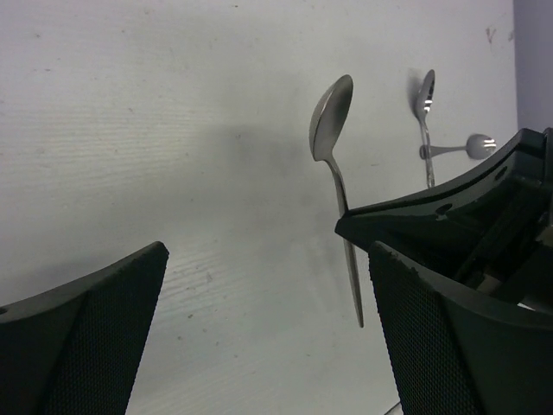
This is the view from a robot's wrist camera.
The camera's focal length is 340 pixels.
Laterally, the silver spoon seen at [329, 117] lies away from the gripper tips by 3.4 centimetres to the right.
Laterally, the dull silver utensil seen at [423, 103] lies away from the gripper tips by 16.9 centimetres to the right.
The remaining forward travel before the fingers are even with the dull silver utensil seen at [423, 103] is 25.8 centimetres.
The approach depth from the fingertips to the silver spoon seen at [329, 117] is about 7.7 centimetres.
